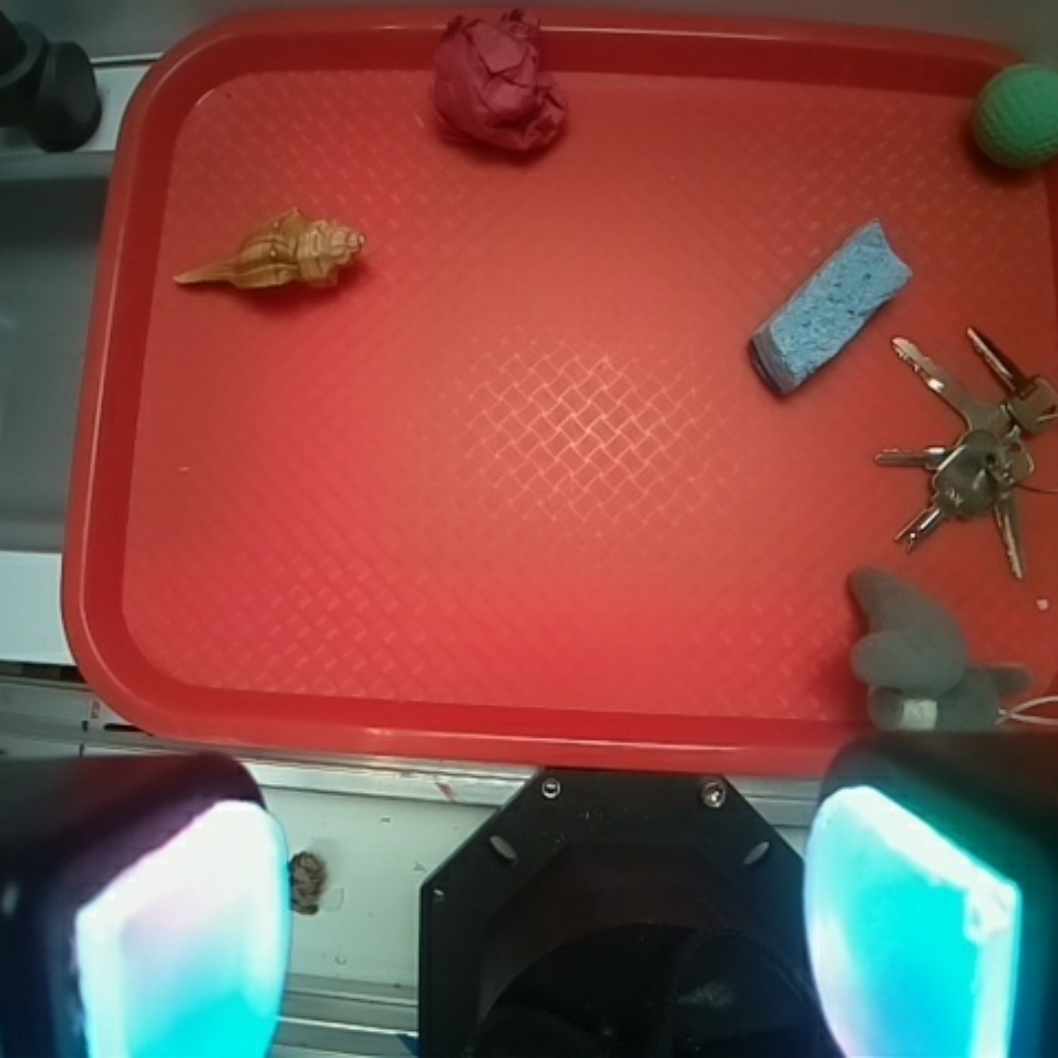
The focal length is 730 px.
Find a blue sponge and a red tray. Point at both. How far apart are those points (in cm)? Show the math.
Blue sponge: pixel (832, 305), depth: about 28.4 cm
Red tray: pixel (514, 554), depth: about 29.9 cm
Gap across the image: about 16.1 cm
Depth gap = 29.9 - 28.4 = 1.5 cm
Distance = sqrt(gap across the image^2 + depth gap^2) = sqrt(16.1^2 + 1.5^2) = 16.2 cm
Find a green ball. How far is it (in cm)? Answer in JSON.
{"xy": [1023, 113], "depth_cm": 28.3}
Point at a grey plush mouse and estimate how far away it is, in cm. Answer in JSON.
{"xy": [920, 649], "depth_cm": 25.1}
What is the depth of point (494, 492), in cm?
30.2
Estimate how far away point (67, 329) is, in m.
0.336
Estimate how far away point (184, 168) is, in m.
0.322
